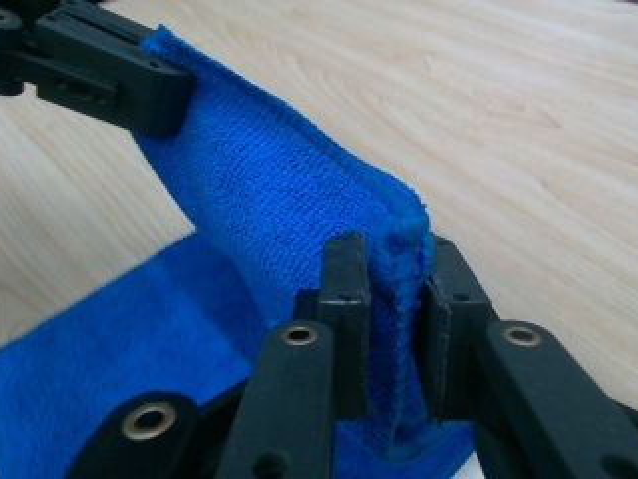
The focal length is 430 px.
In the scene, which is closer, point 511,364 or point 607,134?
point 511,364

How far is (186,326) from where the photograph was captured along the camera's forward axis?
0.19m

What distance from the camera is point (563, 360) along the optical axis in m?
0.06

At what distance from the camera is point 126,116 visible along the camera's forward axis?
0.436ft

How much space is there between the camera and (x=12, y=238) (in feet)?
0.78

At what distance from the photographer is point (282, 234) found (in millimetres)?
123

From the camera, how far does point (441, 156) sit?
245 mm

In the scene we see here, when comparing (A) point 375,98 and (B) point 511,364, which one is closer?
(B) point 511,364

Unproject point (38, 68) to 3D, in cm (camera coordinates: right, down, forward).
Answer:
(-7.5, -4.6, 12.0)

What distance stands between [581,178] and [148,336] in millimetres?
228

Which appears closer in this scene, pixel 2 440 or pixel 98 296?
pixel 2 440

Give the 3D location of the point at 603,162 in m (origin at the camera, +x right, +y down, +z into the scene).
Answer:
(0.157, -0.042, 0.228)

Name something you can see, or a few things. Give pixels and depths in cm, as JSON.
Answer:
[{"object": "blue cloth", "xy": [266, 188], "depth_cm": 13.0}]

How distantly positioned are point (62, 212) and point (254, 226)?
16.8cm

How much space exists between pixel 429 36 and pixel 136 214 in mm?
253

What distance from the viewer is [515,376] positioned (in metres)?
0.06

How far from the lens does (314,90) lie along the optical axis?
0.30 m

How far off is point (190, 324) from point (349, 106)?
0.17m
